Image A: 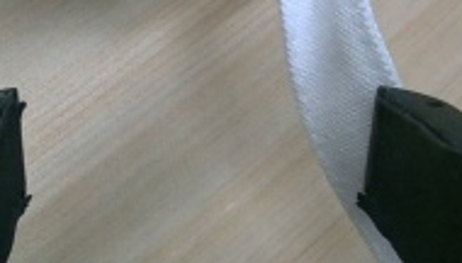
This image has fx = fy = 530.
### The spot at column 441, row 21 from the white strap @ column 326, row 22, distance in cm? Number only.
10.4

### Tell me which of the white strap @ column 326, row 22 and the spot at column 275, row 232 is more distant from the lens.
spot at column 275, row 232

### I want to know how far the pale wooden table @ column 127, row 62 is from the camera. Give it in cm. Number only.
15.3

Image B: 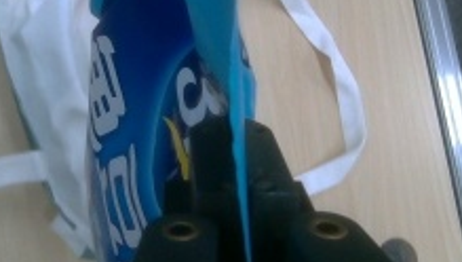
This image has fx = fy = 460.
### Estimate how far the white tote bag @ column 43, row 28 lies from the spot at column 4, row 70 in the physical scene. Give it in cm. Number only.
6.8

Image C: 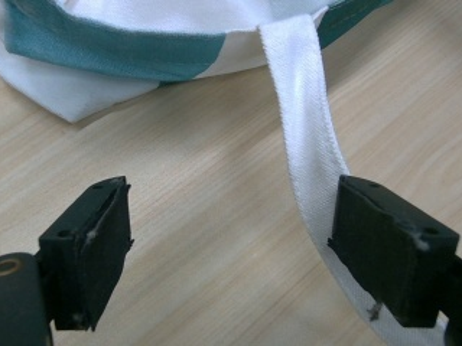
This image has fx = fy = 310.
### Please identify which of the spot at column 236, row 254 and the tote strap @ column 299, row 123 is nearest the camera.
tote strap @ column 299, row 123

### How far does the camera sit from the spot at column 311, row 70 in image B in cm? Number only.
48.8

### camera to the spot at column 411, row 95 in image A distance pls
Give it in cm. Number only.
9.6

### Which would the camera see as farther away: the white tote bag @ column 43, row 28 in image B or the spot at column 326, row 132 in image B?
spot at column 326, row 132 in image B

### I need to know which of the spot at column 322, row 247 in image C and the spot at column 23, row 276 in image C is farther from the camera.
spot at column 322, row 247 in image C

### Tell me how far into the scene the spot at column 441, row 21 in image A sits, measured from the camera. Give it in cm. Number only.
18.3

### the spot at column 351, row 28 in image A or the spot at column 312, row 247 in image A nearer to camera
spot at column 351, row 28 in image A

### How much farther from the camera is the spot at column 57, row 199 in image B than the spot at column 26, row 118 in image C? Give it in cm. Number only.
21.5

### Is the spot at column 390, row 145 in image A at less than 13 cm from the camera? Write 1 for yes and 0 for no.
1

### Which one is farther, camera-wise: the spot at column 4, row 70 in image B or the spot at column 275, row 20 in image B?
spot at column 275, row 20 in image B

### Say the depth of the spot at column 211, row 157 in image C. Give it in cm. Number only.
16.3

